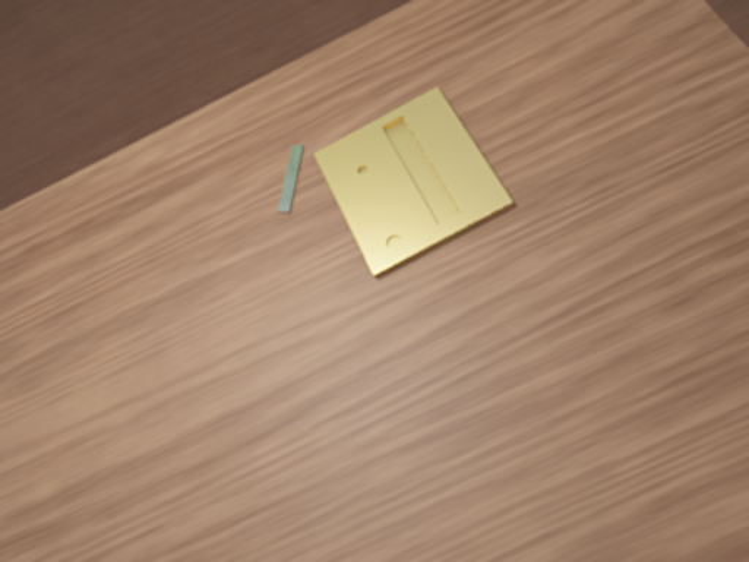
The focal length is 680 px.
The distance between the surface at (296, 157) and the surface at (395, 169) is 0.09 m.
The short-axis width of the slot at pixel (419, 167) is 0.02 m.
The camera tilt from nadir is 27 deg.
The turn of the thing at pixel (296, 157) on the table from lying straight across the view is 82 deg.
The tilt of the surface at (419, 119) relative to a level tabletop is 0 deg.
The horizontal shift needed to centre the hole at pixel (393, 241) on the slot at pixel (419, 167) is 0.07 m.
